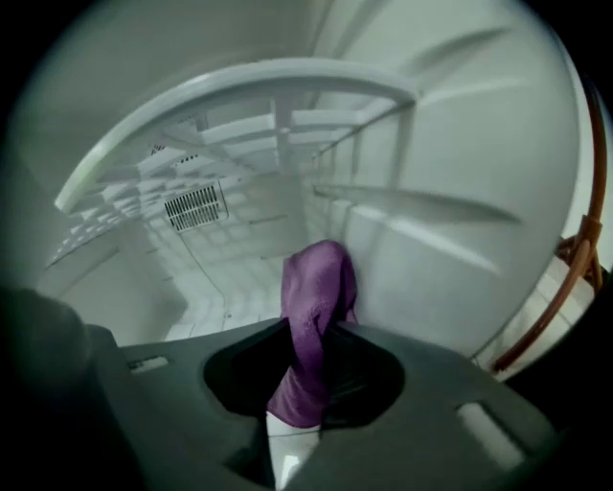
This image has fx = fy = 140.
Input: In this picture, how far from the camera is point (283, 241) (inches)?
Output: 8.5 inches.
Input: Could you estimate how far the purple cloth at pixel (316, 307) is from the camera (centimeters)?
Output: 8.7 centimeters.
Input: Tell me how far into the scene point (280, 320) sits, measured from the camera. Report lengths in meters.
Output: 0.091 meters.
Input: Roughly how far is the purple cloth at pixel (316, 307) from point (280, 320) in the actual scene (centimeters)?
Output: 2.7 centimeters.
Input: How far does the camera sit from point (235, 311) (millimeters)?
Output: 236 millimeters.
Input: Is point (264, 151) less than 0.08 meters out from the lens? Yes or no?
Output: No.
